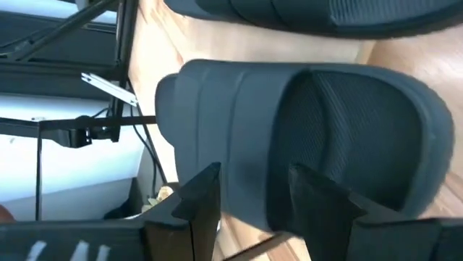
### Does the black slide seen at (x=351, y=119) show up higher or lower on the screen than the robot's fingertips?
Higher.

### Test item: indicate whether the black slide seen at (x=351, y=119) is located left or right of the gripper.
Right.

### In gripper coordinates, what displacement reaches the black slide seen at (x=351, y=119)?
0.043 m right, then 0.022 m up, then 0.008 m forward.

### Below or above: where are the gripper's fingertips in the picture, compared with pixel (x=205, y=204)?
Above.

